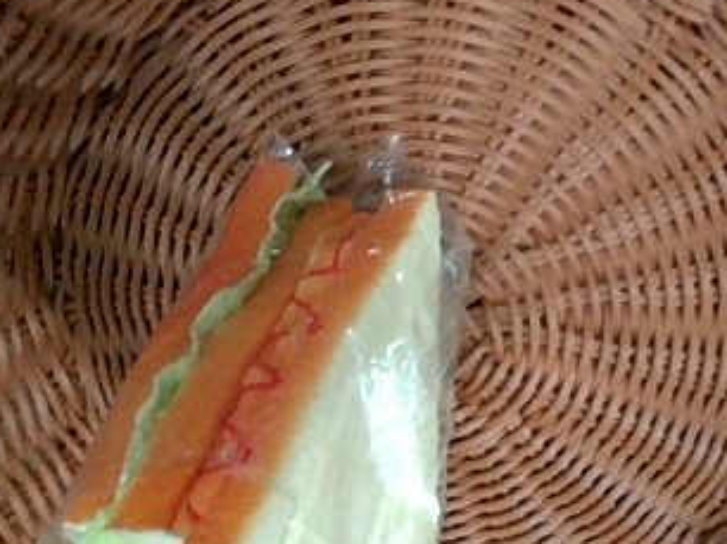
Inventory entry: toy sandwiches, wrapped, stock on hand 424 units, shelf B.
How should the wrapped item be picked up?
Grip it gently by its sides so that it isn't squashed and the wrapping doesn't slip or tear.

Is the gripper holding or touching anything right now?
No gripper fingers can be seen, and nothing is visibly being held.

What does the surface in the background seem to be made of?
It seems to be made of woven wicker or a similar cane-like material.

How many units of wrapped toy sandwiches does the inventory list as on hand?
424 units

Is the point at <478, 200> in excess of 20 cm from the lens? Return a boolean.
True

